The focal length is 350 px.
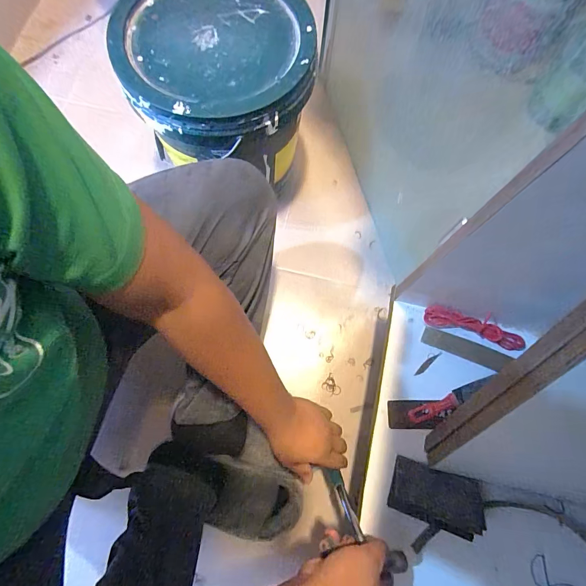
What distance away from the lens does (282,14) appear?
55.4cm

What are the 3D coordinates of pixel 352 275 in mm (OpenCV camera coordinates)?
(130, -38, 766)

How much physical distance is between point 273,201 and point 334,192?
36.9 centimetres

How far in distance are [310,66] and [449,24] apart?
482 millimetres

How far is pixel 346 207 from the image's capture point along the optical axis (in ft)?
2.669

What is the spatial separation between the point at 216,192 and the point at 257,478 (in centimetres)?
49.3

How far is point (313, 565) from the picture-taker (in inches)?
15.81

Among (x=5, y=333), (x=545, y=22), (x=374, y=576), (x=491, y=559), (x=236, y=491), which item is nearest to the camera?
(x=5, y=333)

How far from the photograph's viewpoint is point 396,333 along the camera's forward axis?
578 mm

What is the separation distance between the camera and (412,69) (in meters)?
0.839

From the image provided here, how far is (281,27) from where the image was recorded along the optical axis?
0.548 metres

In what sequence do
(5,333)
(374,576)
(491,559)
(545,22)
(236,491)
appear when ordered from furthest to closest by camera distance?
1. (545,22)
2. (236,491)
3. (491,559)
4. (374,576)
5. (5,333)

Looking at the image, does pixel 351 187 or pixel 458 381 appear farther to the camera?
pixel 351 187

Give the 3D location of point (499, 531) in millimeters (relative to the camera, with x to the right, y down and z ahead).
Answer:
(303, 350, 509)

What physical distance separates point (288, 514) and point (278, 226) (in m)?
0.565

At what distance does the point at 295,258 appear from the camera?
771mm

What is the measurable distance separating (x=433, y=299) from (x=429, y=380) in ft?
0.446

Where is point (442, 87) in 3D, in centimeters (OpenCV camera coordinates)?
(36.8, -50.8, 85.6)

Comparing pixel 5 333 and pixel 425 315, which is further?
pixel 425 315

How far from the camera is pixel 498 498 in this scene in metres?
0.492

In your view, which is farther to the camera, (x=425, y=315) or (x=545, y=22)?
(x=545, y=22)

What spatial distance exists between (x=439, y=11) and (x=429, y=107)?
200 mm

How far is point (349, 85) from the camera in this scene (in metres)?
0.902
